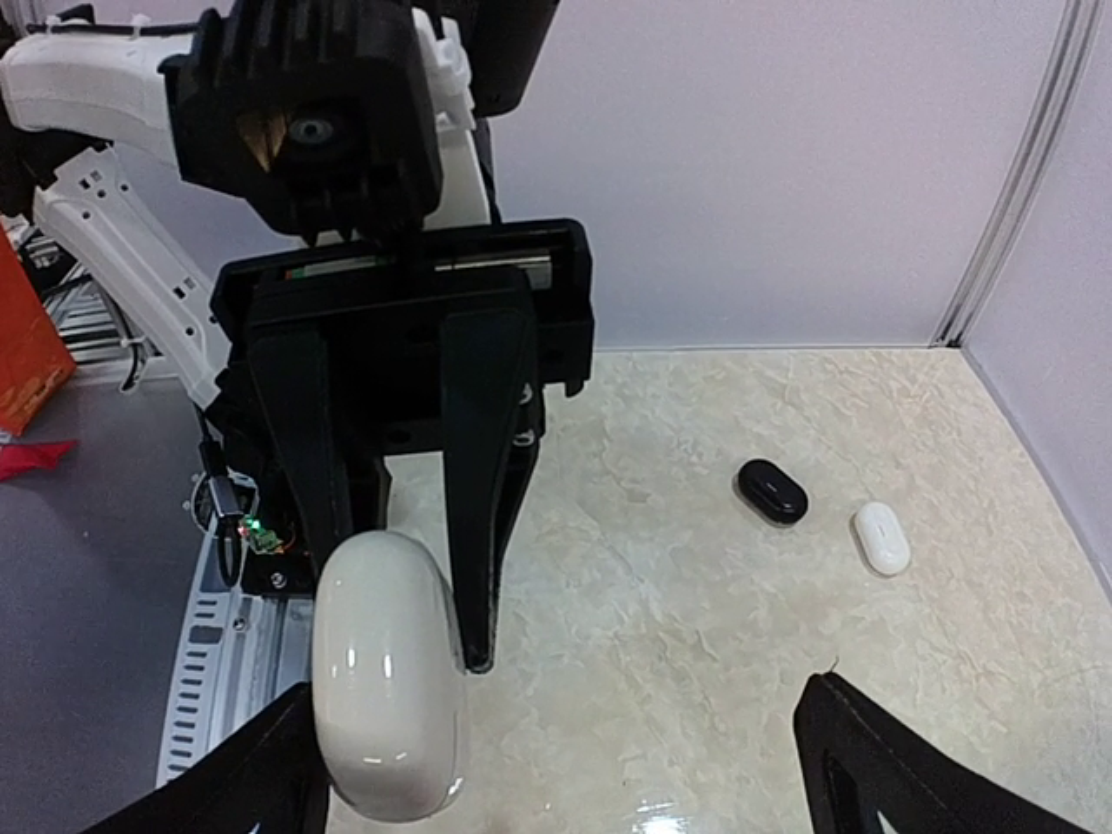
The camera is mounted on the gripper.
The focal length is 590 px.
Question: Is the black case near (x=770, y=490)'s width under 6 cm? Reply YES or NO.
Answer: YES

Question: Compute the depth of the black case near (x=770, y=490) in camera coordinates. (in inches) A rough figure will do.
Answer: 18 in

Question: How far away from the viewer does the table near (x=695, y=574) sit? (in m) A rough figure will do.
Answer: 0.43 m

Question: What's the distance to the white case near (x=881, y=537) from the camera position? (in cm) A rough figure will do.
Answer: 43 cm

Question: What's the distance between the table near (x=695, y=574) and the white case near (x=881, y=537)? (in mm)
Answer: 161 mm

